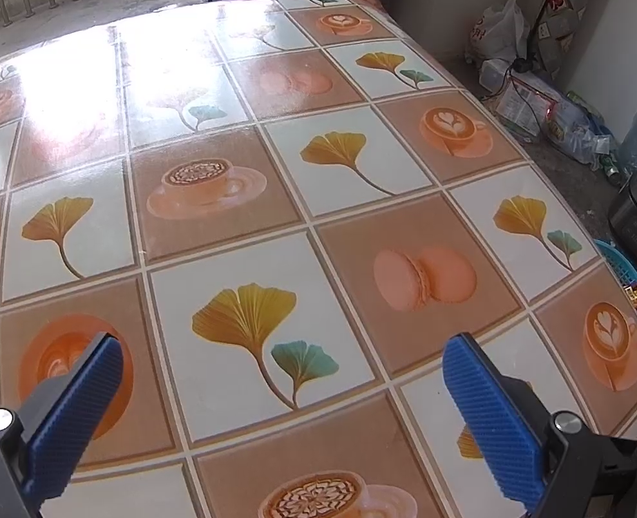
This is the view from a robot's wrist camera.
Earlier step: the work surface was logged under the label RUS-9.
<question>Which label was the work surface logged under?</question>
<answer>The work surface was logged under the label RUS-9.</answer>
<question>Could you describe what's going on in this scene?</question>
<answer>A gripper with two blue ridged fingers is held over a glossy surface printed with a grid of coffee cups, macarons and yellow fan-shaped leaves. Nothing is sitting on the surface near the fingers, and bright light glares off its far left part. Plastic bags and other clutter lie on the floor at the upper right.</answer>
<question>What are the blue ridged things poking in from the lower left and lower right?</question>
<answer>gripper fingers</answer>
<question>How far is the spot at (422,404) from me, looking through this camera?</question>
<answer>roughly 177 millimetres</answer>
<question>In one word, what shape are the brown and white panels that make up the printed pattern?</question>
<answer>Square</answer>
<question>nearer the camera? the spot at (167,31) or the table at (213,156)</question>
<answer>the table at (213,156)</answer>
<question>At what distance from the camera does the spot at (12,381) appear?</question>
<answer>roughly 152 millimetres</answer>
